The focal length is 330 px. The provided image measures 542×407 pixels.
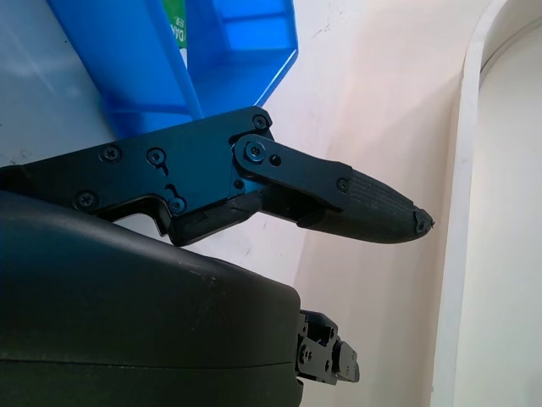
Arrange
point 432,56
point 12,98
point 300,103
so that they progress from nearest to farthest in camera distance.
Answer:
point 12,98 → point 300,103 → point 432,56

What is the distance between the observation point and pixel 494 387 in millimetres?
518

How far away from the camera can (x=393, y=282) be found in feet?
2.03

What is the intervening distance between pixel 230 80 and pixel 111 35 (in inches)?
4.51

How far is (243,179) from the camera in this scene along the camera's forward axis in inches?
3.38

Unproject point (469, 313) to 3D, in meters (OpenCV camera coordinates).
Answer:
(0.322, 0.183, 0.554)

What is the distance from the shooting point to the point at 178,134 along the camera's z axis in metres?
0.08

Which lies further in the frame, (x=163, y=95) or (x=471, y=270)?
(x=471, y=270)

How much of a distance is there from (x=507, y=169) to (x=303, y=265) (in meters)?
0.42

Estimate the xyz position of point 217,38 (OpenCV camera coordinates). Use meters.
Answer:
(-0.051, -0.140, 0.279)

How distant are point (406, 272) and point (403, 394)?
20.9 cm

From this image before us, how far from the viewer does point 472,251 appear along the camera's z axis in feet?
1.90

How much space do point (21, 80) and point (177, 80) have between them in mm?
75

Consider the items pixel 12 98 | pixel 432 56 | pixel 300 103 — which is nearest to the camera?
pixel 12 98

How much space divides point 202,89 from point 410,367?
0.57 metres

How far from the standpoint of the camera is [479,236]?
584mm

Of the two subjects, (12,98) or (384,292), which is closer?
(12,98)

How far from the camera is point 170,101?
0.546 ft

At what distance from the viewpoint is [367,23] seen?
72.9 centimetres

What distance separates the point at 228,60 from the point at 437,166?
540 mm

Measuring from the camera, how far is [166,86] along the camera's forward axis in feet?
0.53

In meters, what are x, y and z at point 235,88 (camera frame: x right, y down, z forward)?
(-0.032, -0.087, 0.250)

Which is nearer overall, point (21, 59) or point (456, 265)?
point (21, 59)
